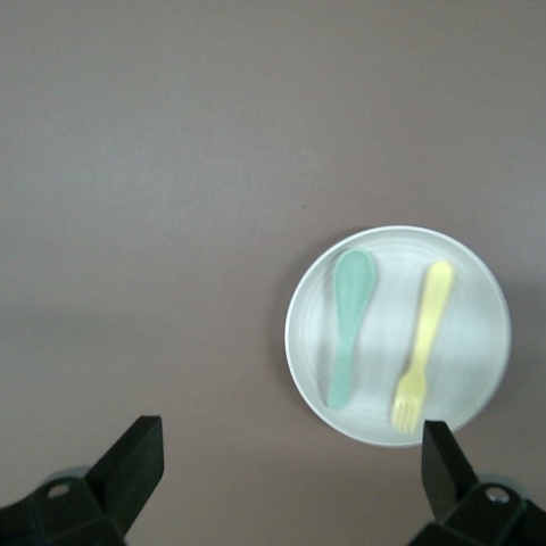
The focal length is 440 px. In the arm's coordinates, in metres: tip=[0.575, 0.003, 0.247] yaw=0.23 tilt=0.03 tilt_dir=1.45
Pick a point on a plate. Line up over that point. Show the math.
Plate: pixel (470, 353)
Going straight down, the gripper lands at: (307, 329)
Offset right in the picture ≈ 0.152 m
Offset up in the picture ≈ -0.026 m
Picture right, in the arm's axes = (cos(yaw), sin(yaw)) = (cos(0.23), sin(0.23)) = (0.974, 0.228)
Picture up, in the arm's axes = (-sin(yaw), cos(yaw)) = (-0.228, 0.974)
Move = offset right × picture right + offset up × picture up = 0.152 × (0.974, 0.228) + (-0.026) × (-0.228, 0.974) = (0.154, 0.009) m
Target = tip + move = (0.575, 0.003) + (0.154, 0.009) = (0.729, 0.012) m
Length of the move = √(0.154² + 0.009²) = 0.154 m
Lined up before the move (within 0.02 m)? 0.154 ≥ 0.02, so no
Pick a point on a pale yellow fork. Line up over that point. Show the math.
Pale yellow fork: pixel (410, 398)
Going straight down, the gripper lands at: (307, 329)
Offset right in the picture ≈ 0.095 m
Offset up in the picture ≈ -0.067 m
Picture right, in the arm's axes = (cos(yaw), sin(yaw)) = (cos(0.23), sin(0.23)) = (0.974, 0.228)
Picture up, in the arm's axes = (-sin(yaw), cos(yaw)) = (-0.228, 0.974)
Move = offset right × picture right + offset up × picture up = 0.095 × (0.974, 0.228) + (-0.067) × (-0.228, 0.974) = (0.108, -0.044) m
Target = tip + move = (0.575, 0.003) + (0.108, -0.044) = (0.683, -0.041) m
Length of the move = √(0.108² + (-0.044)²) = 0.117 m
Lined up before the move (within 0.02 m)? 0.117 ≥ 0.02, so no
